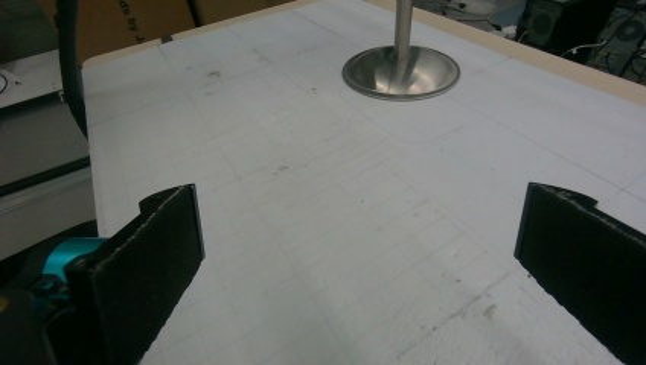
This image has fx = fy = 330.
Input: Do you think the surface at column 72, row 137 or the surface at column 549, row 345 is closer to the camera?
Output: surface at column 549, row 345
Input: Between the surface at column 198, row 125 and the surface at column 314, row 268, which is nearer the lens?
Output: surface at column 314, row 268
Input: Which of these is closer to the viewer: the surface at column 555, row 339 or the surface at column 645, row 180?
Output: surface at column 555, row 339
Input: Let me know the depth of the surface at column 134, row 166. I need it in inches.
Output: 13.0
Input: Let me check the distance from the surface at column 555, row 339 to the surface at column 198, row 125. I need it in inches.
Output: 14.3
